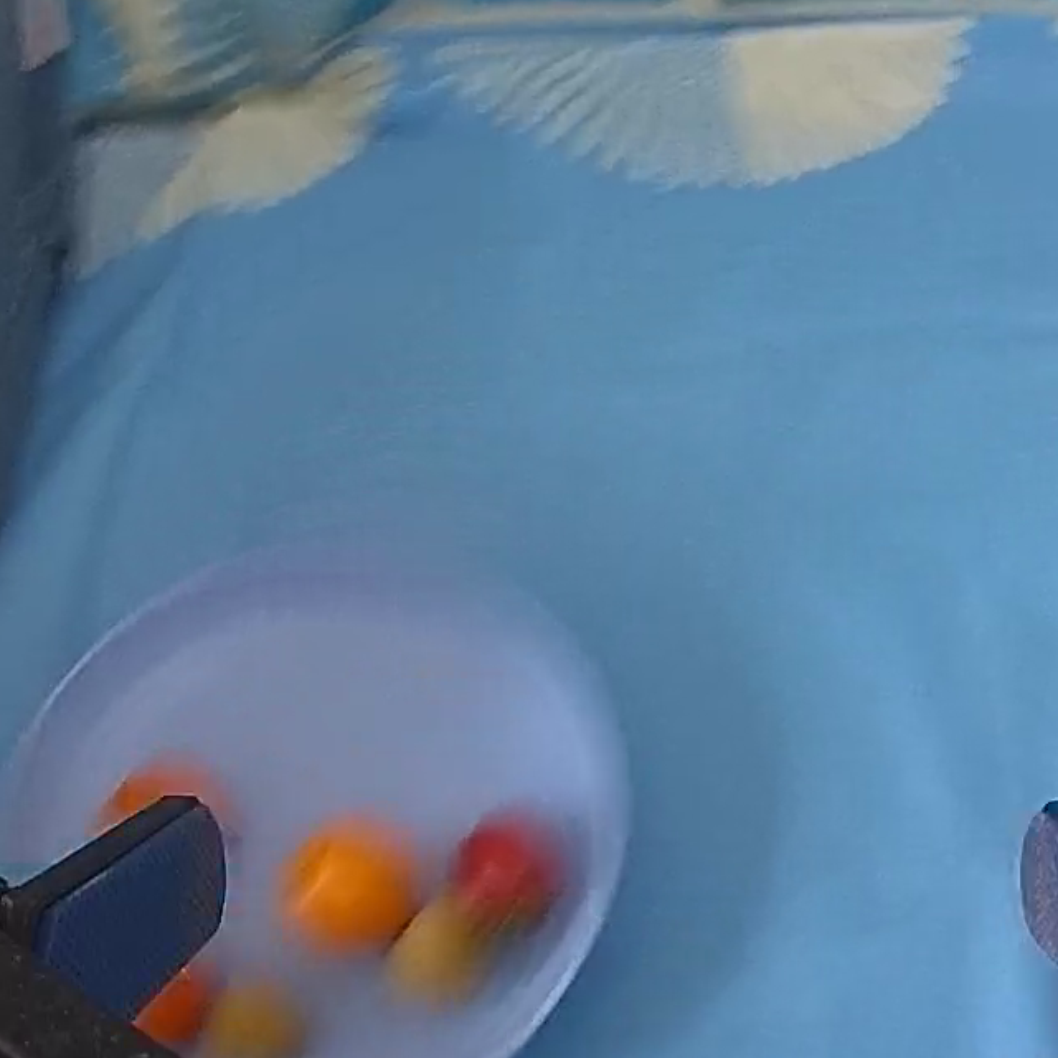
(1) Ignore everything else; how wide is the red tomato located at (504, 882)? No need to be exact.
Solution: I'd put it at 0.03 m.
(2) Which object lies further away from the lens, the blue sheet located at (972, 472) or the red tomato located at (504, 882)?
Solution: The blue sheet sits farther back.
